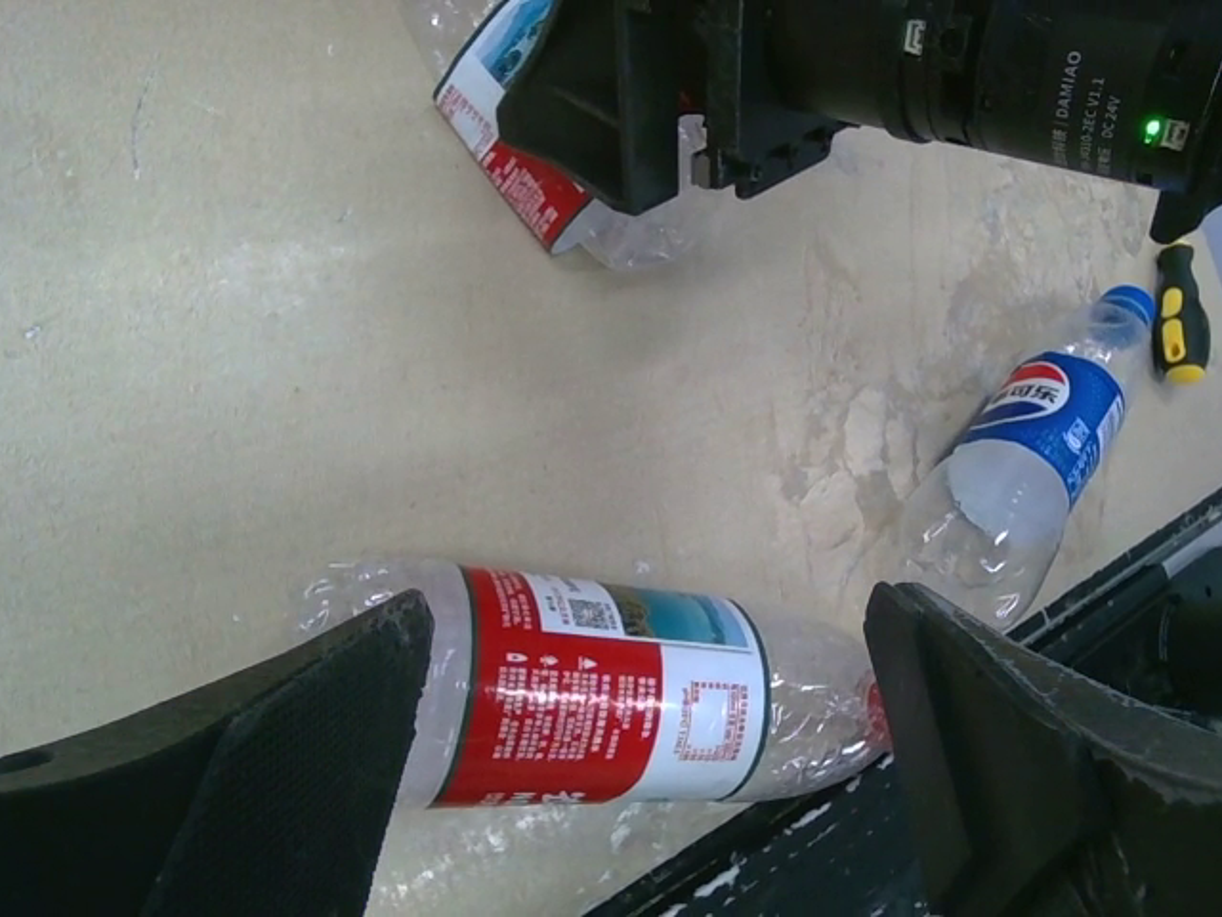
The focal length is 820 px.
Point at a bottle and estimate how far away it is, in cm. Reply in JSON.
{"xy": [990, 505], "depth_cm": 32.9}
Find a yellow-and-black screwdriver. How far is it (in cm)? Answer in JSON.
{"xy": [1180, 335], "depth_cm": 50.2}
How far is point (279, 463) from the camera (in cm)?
23.8
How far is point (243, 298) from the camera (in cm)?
24.1
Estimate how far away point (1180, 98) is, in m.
0.16
